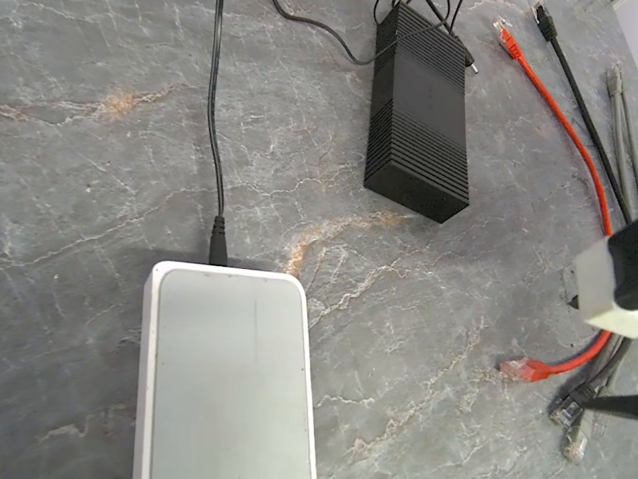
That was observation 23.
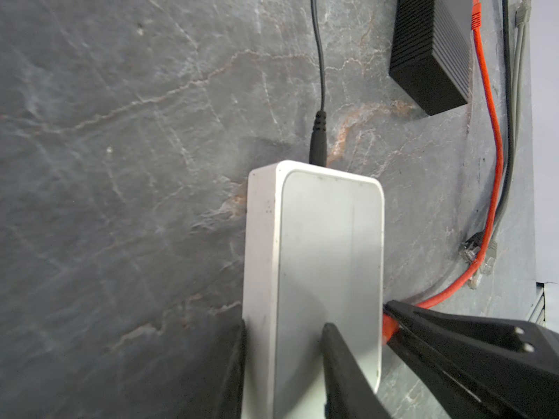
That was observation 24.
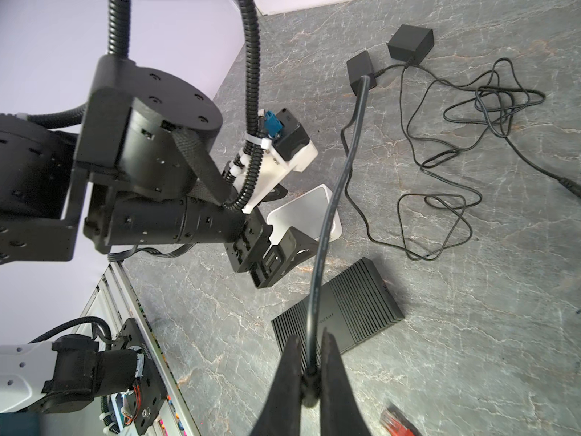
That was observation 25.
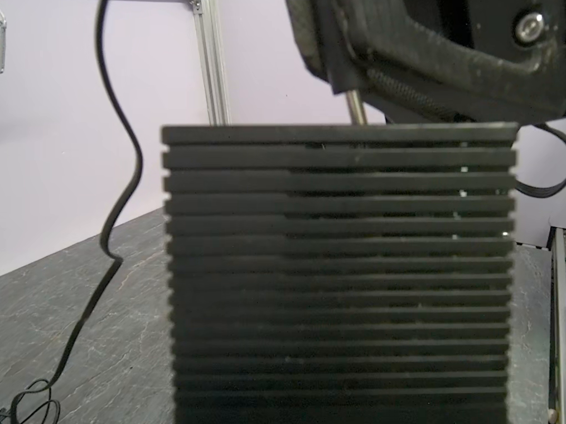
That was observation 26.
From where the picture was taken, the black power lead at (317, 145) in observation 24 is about 0.11 metres away.
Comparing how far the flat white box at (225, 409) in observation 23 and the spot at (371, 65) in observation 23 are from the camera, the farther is the spot at (371, 65) in observation 23.
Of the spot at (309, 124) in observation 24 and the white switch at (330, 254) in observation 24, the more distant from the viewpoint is the spot at (309, 124) in observation 24.
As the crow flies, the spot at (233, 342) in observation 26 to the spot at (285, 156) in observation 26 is 0.03 metres.
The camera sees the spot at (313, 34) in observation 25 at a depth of 0.49 metres.
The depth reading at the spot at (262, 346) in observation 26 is 0.07 metres.
